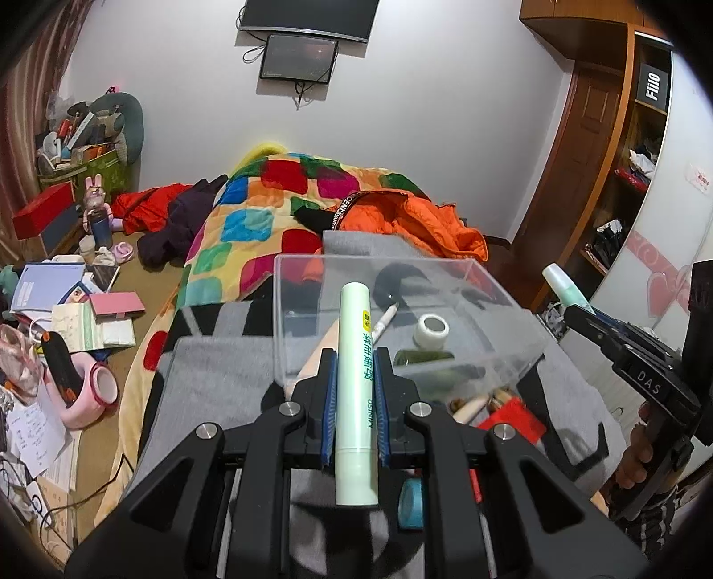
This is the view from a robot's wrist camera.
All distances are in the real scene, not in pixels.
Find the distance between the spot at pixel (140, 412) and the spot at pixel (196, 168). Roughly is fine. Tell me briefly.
~1625 millimetres

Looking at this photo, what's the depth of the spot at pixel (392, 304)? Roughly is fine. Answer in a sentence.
The spot at pixel (392, 304) sits about 353 millimetres away.

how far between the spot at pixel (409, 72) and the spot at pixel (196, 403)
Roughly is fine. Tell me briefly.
1880 millimetres

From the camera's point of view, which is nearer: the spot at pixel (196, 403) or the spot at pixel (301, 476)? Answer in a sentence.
Pretty sure it's the spot at pixel (301, 476).

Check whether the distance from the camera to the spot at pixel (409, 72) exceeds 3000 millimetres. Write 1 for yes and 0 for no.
0

